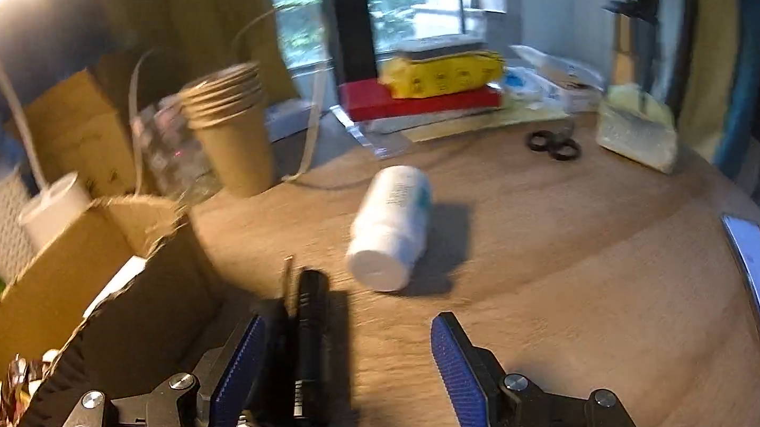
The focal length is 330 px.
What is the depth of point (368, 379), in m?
0.147
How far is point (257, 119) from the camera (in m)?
0.259
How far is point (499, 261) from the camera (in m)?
0.188
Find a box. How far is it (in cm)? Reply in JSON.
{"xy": [139, 335], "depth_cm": 13.4}
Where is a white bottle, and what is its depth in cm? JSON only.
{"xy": [389, 227], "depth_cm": 17.1}
